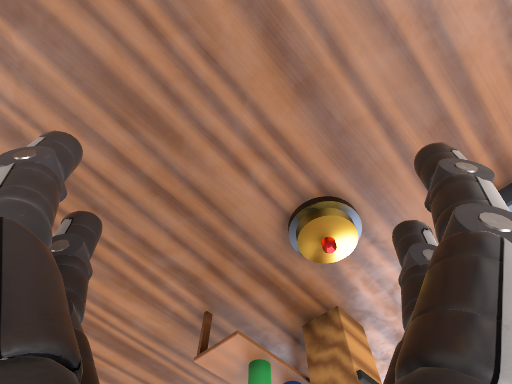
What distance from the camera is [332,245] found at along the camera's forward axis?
0.44 metres

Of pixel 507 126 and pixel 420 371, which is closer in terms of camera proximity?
pixel 420 371

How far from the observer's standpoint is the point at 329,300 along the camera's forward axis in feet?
1.88

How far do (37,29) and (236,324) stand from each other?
0.54 meters

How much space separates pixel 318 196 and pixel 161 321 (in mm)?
387

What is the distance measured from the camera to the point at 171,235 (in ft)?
1.65

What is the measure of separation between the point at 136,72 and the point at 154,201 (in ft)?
0.59

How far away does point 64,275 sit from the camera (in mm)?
106

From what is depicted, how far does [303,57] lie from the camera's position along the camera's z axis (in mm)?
372

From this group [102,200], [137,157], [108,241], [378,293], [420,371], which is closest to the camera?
[420,371]

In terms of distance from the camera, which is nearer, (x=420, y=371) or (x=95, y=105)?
(x=420, y=371)

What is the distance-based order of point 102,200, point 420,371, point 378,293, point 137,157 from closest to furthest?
point 420,371
point 137,157
point 102,200
point 378,293

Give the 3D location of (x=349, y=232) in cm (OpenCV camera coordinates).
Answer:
(13.3, 5.8, 45.2)

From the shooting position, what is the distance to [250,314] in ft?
1.94

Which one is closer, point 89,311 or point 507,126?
point 507,126

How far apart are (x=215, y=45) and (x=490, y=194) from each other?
345mm

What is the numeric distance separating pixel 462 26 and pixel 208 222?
0.41m

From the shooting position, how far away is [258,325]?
1.992 feet

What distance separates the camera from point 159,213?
0.48 metres

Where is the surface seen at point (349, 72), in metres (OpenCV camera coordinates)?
(0.112, -0.143, 0.380)

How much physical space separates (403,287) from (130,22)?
381 millimetres

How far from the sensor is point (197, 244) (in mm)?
511

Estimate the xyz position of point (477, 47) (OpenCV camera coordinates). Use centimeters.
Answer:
(25.5, -16.6, 36.6)
